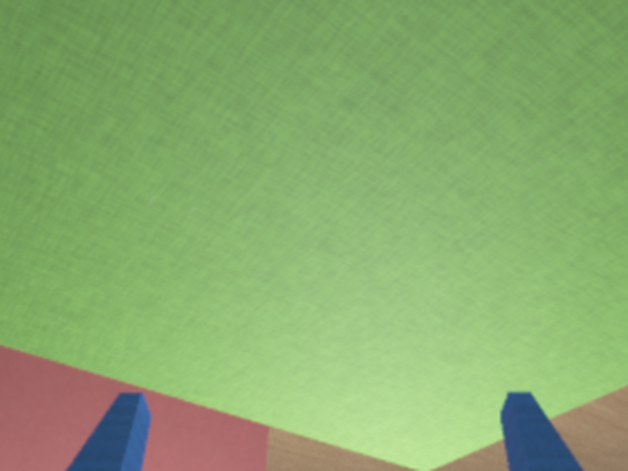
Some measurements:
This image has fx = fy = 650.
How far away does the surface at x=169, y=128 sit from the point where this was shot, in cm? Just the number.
44.8
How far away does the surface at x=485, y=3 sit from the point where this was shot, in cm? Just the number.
37.0
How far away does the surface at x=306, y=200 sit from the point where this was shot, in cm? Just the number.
49.8
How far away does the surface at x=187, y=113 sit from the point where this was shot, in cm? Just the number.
43.7
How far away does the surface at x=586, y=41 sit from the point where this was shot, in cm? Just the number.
38.6
